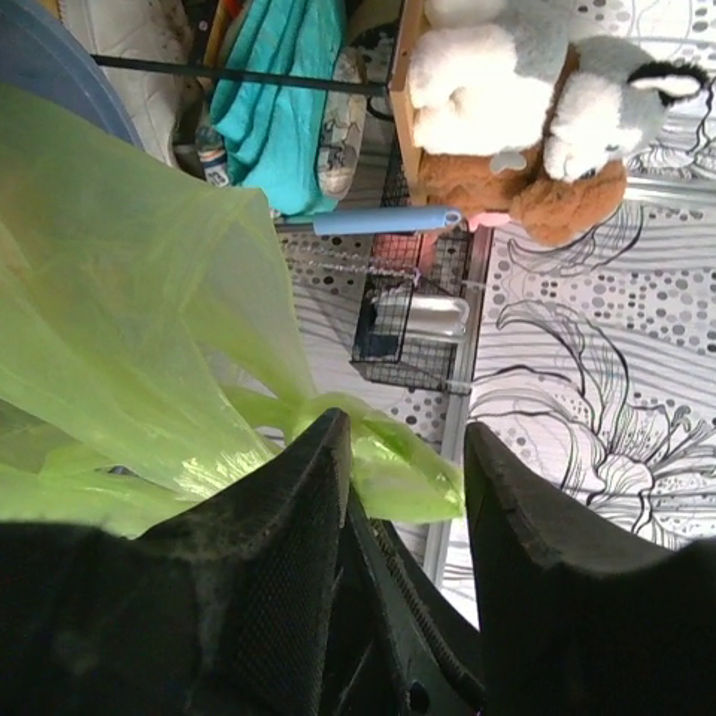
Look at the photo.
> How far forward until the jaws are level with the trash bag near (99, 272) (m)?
0.05 m.
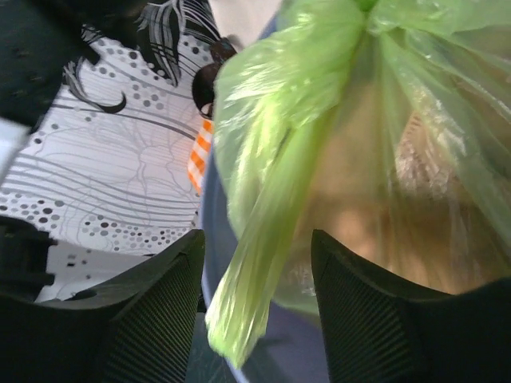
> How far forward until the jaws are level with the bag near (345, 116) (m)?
0.06 m.
